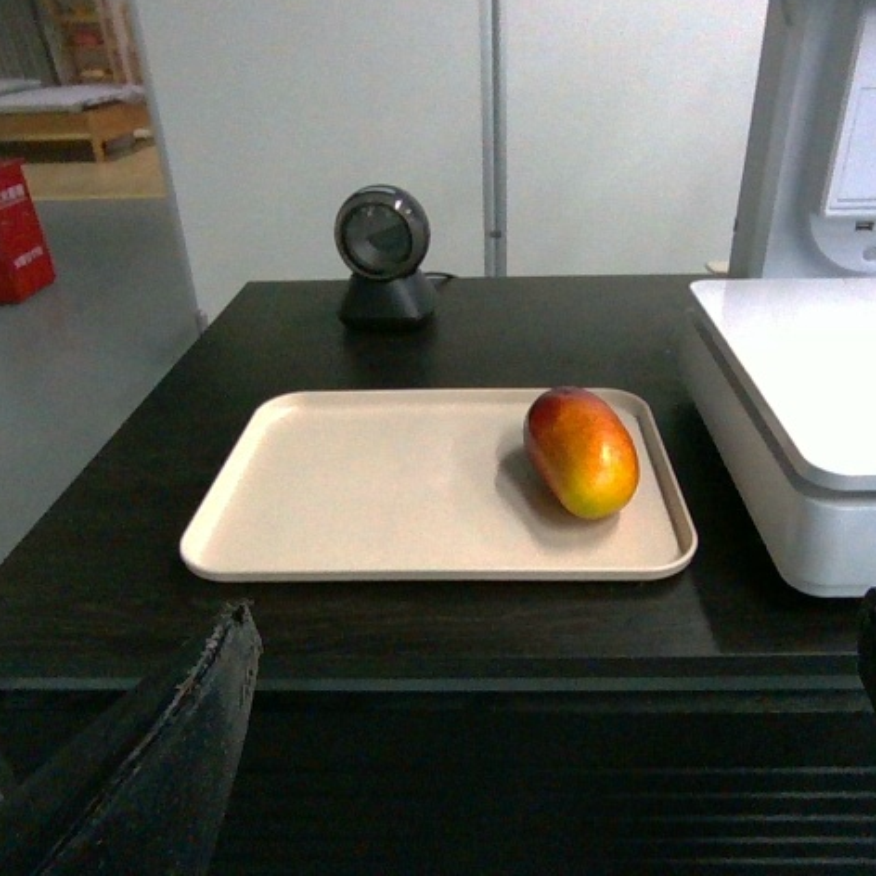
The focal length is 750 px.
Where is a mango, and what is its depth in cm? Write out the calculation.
Pixel: (578, 444)
Edges: (543, 476), (623, 423)
Apparent span = sqrt((623 - 543)^2 + (476 - 423)^2) = 96 px
Real span ≈ 5.9 cm
Depth = focal length * real span / apparent span = 750 * 5.9 / 96 = 46.1 cm
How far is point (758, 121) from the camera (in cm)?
64.8
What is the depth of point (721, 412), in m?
0.48
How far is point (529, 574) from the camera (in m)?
0.41
